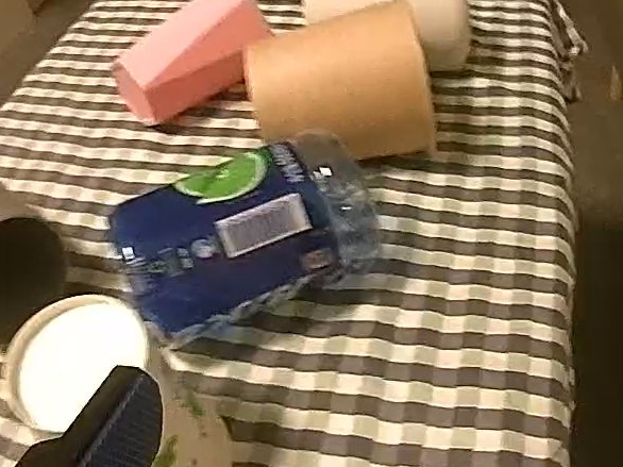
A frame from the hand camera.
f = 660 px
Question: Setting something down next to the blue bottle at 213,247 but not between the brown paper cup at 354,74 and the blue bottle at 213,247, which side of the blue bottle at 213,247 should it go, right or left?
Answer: left

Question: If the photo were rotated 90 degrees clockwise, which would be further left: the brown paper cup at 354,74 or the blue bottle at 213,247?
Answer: the blue bottle

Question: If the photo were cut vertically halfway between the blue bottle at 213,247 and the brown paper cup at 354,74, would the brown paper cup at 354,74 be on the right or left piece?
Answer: right

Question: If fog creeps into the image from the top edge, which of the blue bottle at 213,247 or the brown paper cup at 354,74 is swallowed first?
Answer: the brown paper cup

